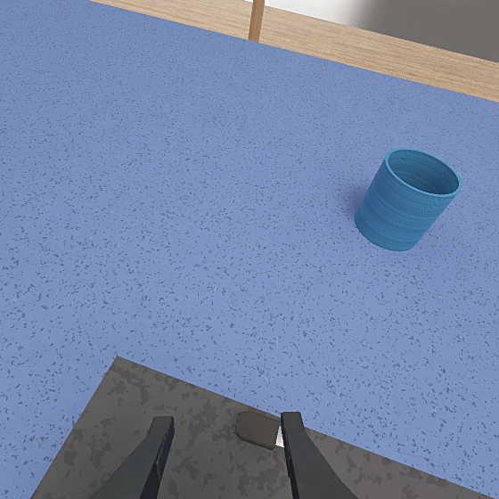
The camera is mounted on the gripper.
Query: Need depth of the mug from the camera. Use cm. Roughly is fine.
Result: Around 33 centimetres
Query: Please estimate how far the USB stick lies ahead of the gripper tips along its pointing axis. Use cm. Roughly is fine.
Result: Around 8 centimetres
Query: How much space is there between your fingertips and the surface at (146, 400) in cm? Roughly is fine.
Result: Around 13 centimetres
